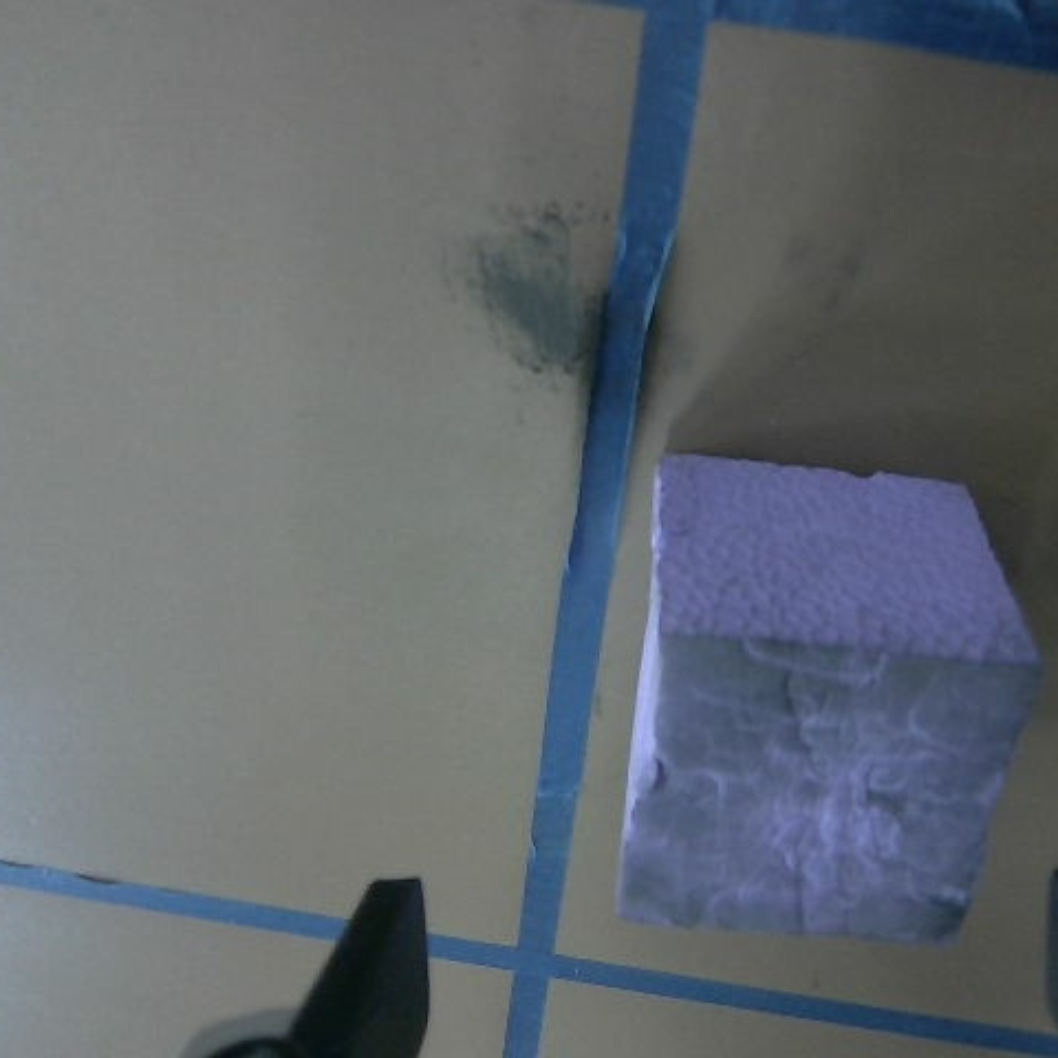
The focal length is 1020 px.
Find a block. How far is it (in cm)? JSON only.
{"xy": [843, 671], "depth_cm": 15.0}
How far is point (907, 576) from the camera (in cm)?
16.7
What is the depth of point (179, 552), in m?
0.219
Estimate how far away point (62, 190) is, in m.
0.182
